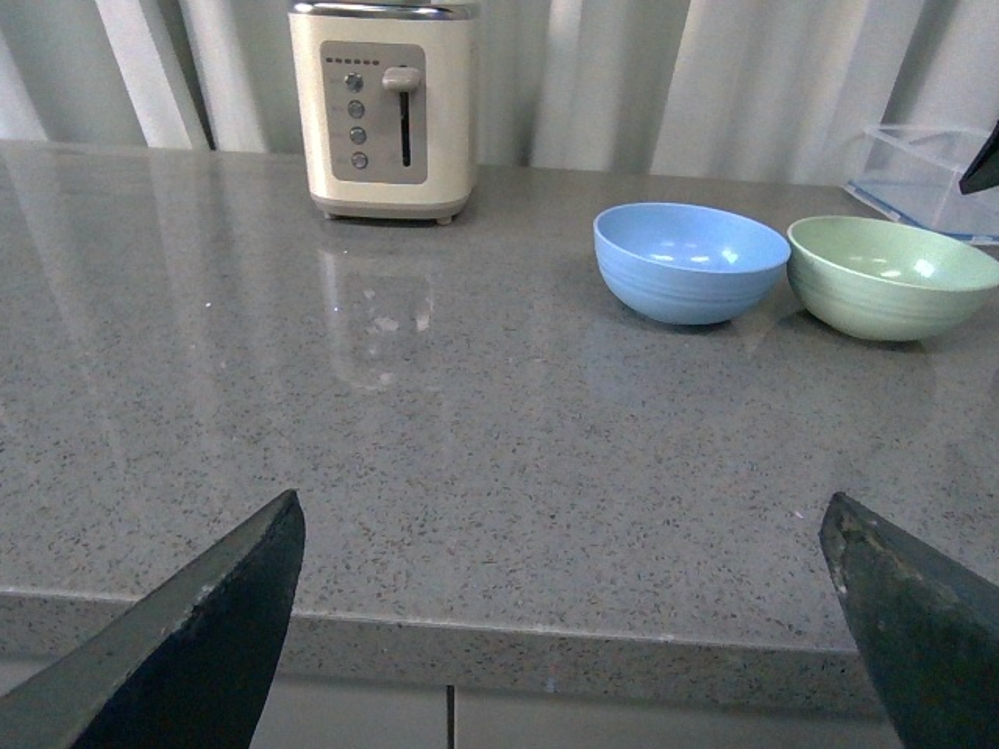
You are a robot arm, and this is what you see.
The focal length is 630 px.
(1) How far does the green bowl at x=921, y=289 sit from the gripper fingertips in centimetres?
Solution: The green bowl is 36.4 cm away.
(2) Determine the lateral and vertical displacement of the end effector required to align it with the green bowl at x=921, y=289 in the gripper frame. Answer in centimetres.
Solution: Move the gripper 24.1 cm right and 6.5 cm down.
